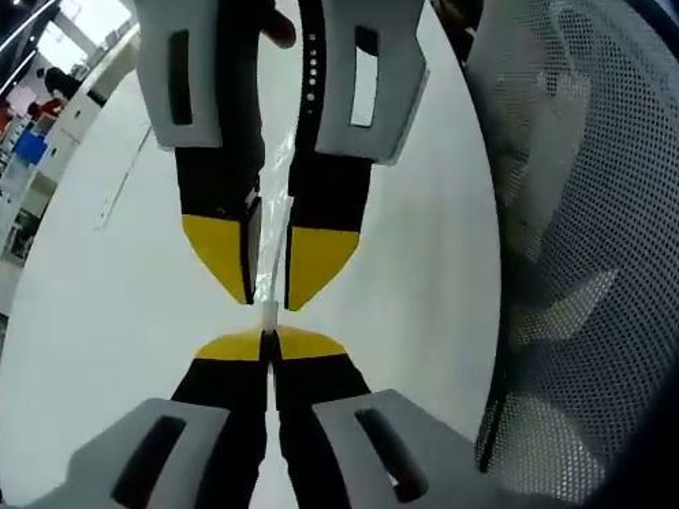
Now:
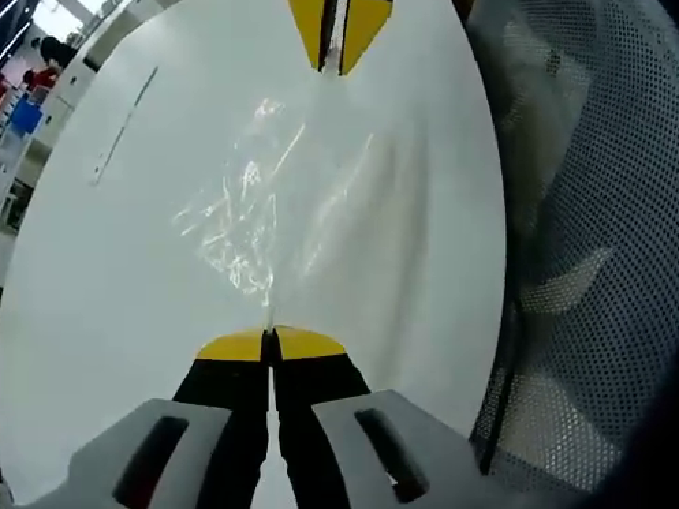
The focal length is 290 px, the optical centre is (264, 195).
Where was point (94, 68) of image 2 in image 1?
[99, 103]
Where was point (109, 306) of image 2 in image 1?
[119, 351]
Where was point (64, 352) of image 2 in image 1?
[74, 391]
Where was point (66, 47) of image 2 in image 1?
[70, 78]
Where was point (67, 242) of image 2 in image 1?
[75, 284]
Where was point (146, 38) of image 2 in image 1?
hidden
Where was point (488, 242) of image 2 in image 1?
[482, 297]
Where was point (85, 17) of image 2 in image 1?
[89, 48]
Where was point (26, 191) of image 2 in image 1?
[32, 221]
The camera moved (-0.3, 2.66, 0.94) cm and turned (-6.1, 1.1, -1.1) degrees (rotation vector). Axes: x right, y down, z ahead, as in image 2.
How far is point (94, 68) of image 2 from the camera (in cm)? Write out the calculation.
Same point in image 1: (99, 103)
Lens distortion: too large to triangulate
Depth ≈ 227.2 cm
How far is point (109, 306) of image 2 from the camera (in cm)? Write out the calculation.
Same point in image 1: (119, 351)
Lens distortion: too large to triangulate
Depth ≈ 31.1 cm
